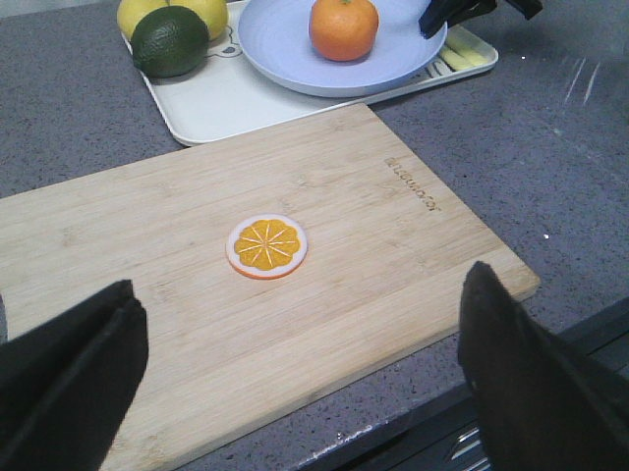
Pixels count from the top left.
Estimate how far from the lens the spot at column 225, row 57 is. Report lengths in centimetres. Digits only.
55.4

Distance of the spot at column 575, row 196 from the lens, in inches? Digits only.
15.7

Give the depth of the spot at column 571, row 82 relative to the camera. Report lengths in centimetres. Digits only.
52.6

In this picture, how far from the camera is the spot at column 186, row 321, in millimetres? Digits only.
300

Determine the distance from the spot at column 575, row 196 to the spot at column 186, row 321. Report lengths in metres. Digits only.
0.321

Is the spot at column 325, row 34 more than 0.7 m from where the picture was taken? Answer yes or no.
No

